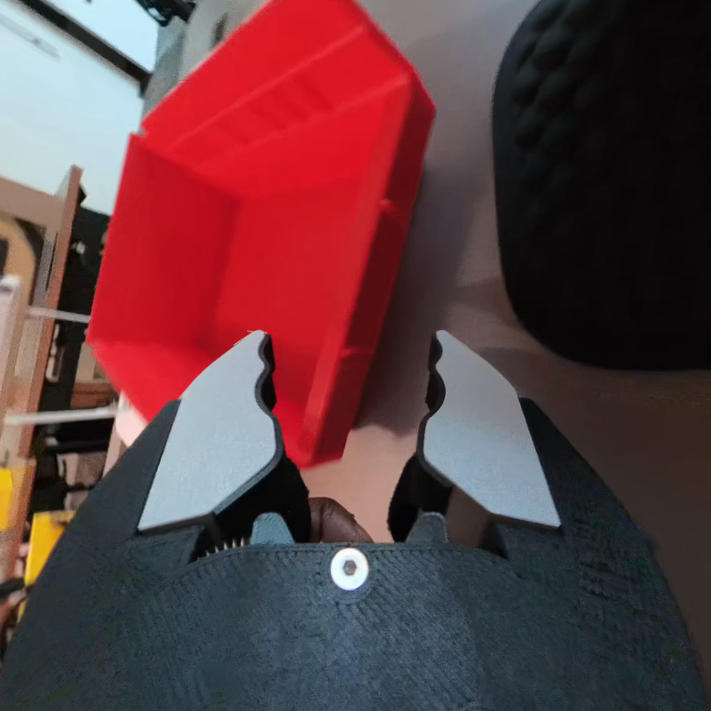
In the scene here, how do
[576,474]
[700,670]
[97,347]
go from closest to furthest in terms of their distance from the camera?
[576,474] → [700,670] → [97,347]

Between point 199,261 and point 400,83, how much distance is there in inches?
10.74

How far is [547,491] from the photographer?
0.213ft

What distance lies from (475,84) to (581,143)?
0.094 meters

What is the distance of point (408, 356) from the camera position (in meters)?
0.190

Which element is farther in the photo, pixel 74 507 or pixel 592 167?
pixel 74 507

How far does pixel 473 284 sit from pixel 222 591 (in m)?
0.166

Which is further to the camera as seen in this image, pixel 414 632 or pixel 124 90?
pixel 124 90

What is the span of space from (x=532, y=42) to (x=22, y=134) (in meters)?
4.961

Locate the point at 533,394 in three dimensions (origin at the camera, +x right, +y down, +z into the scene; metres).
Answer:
(0.082, 0.018, 0.145)

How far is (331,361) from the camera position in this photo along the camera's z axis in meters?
0.154

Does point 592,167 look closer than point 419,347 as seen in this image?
Yes

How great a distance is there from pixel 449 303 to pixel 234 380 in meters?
0.128

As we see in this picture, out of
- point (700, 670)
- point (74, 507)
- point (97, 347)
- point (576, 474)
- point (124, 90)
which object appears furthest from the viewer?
point (124, 90)

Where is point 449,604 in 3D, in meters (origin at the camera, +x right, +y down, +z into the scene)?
(0.014, 0.037, 0.046)

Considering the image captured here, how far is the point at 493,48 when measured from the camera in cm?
17.8

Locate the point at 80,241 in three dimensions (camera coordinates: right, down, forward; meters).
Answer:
(-1.177, -0.484, 1.312)

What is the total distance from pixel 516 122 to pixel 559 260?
0.242 feet

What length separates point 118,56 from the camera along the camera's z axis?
11.517 ft

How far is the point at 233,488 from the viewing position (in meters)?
0.065

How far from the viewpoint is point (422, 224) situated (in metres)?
0.195

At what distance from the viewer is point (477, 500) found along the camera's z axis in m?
0.063

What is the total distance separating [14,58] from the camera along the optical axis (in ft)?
9.786
